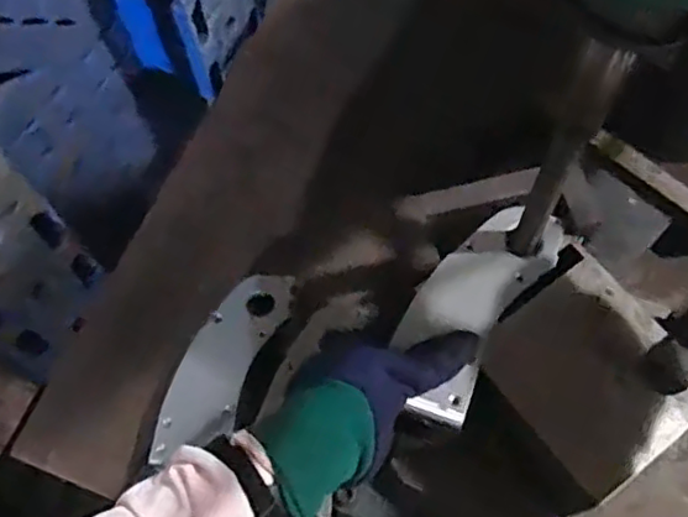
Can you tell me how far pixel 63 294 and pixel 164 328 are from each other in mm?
249

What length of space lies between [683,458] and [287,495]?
0.306m

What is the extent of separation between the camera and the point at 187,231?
69.6cm

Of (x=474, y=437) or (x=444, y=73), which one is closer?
(x=474, y=437)

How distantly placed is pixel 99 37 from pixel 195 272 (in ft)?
1.444

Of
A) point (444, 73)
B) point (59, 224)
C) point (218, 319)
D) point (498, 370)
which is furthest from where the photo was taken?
point (59, 224)

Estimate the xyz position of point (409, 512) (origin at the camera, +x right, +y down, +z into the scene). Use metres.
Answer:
(0.050, 0.195, 0.556)

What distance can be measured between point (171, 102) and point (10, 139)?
31.7 centimetres

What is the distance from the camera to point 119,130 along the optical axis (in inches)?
42.08

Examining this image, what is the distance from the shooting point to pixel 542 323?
49.1 cm

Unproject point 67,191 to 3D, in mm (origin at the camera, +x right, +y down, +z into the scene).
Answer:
(-380, -92, 1005)

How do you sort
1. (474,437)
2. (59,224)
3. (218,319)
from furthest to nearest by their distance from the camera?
(59,224) > (218,319) > (474,437)

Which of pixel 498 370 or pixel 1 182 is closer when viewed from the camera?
pixel 498 370

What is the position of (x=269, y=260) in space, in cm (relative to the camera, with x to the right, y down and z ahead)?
(-7.1, 0.2, 69.3)

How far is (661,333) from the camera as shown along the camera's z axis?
0.490 meters

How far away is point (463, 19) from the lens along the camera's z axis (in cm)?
67.0

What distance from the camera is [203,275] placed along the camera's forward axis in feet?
2.261

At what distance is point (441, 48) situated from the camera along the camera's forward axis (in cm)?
68.3

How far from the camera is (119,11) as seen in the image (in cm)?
97.5

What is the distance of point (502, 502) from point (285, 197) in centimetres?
34.4

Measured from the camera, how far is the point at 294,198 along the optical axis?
27.93 inches

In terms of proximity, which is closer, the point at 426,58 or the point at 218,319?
the point at 218,319

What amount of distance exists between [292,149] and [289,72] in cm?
7.8
